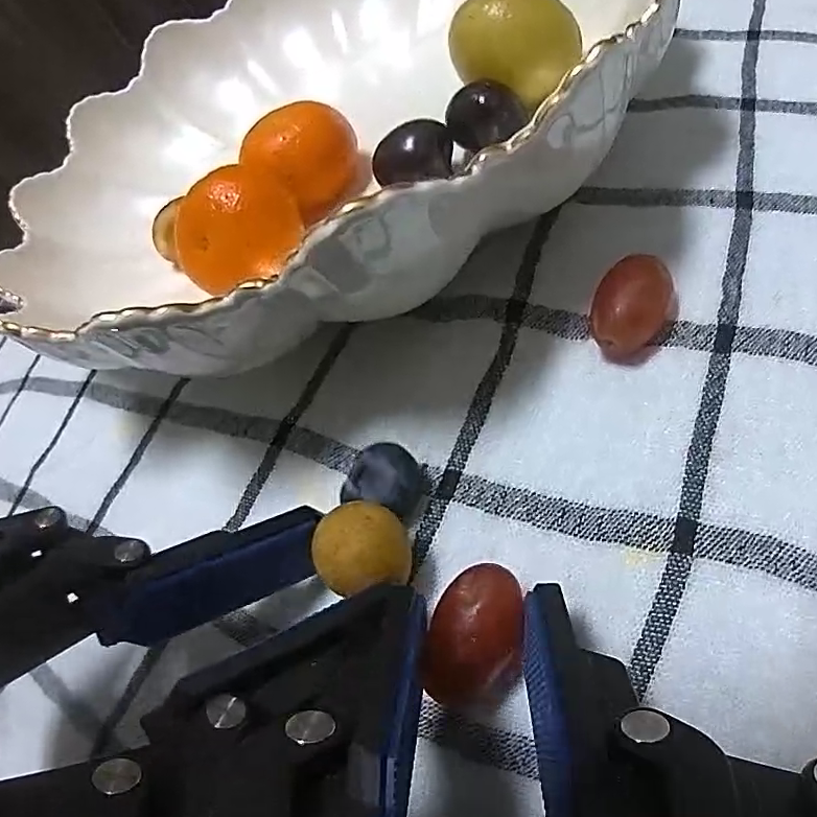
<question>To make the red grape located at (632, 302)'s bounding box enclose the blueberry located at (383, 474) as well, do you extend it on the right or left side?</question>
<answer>left</answer>
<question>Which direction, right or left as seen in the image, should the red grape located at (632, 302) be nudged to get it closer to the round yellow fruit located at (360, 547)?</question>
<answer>left</answer>
